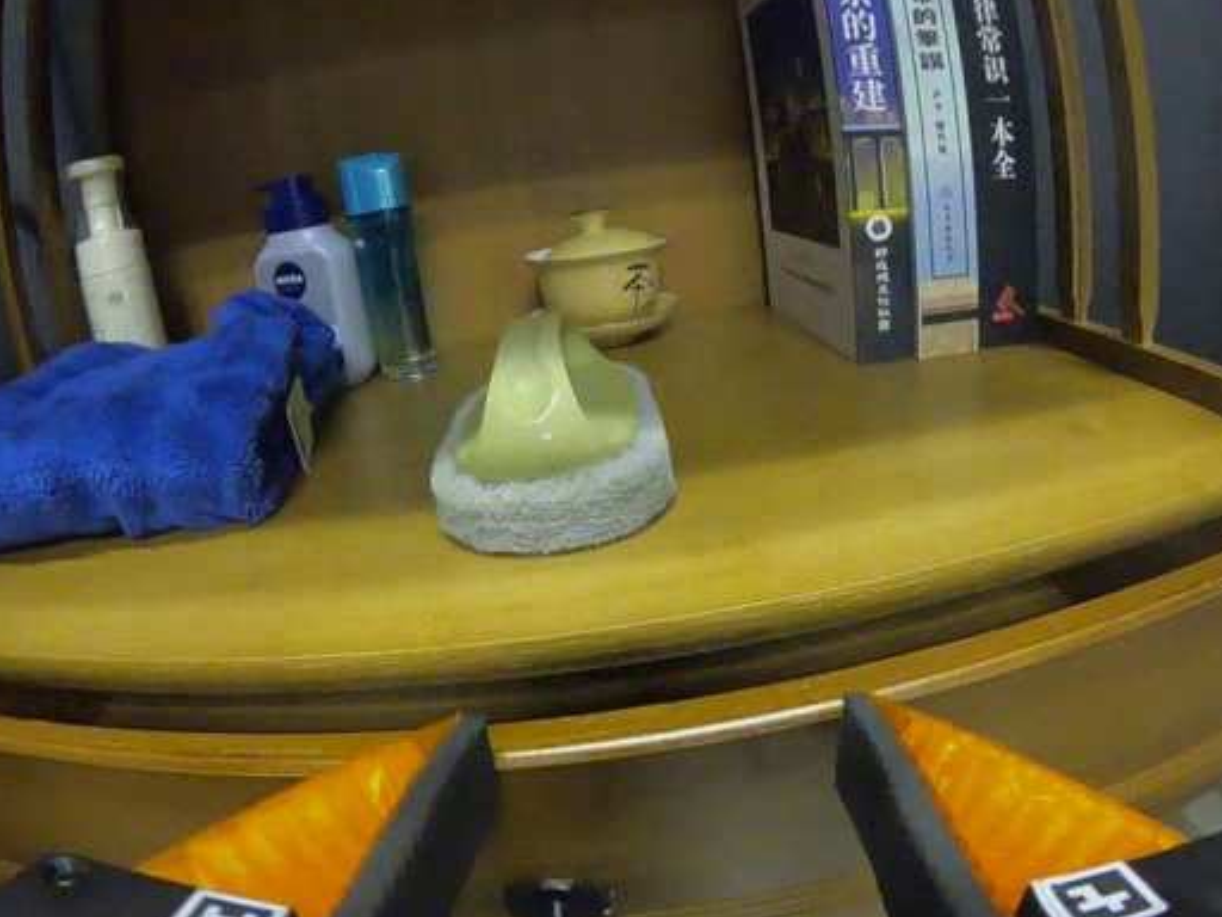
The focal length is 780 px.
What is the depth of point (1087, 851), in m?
0.077
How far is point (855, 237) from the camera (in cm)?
34.8
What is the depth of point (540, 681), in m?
0.188
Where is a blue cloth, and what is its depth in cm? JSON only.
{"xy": [122, 445], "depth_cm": 22.9}
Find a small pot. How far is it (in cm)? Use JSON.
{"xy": [600, 282], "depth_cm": 43.2}
